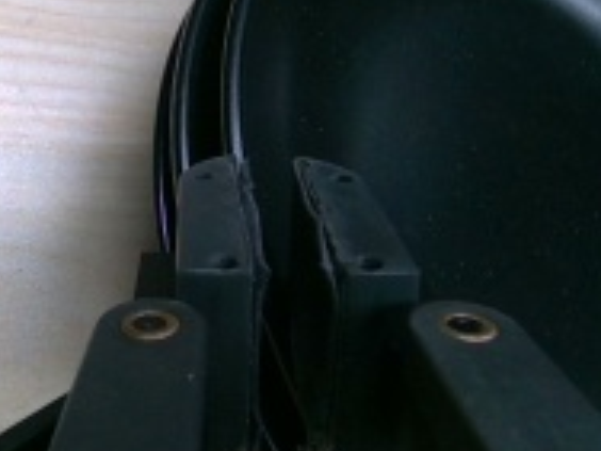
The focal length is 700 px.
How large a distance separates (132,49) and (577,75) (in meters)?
0.143

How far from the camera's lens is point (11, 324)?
0.427 feet

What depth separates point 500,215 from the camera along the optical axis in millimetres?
203

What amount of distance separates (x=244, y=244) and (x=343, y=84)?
10.9 cm

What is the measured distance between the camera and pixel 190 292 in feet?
0.255

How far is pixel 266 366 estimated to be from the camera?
0.099m

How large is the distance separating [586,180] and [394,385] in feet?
0.523

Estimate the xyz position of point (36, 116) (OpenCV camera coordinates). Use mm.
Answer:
(-60, -25, 150)

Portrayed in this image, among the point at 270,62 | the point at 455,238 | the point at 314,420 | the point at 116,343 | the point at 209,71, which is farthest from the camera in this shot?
the point at 455,238

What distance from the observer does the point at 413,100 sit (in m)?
0.199

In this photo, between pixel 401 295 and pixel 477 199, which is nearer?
pixel 401 295

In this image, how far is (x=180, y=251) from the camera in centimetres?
8.2

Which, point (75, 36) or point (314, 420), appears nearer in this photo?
point (314, 420)

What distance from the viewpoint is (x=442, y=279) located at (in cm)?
18.6

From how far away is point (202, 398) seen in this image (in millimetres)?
63

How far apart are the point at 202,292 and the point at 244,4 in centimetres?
8.3

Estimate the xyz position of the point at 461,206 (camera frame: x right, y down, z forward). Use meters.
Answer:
(0.043, -0.006, 0.198)

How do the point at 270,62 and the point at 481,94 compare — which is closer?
the point at 270,62

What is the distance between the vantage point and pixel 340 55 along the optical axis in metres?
0.184

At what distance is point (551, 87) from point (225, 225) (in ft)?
0.554

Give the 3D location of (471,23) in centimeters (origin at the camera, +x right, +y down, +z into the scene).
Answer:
(5.1, -6.1, 21.6)

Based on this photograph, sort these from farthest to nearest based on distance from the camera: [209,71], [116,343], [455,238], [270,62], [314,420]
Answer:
[455,238], [270,62], [209,71], [314,420], [116,343]

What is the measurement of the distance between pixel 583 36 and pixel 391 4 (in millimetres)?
74
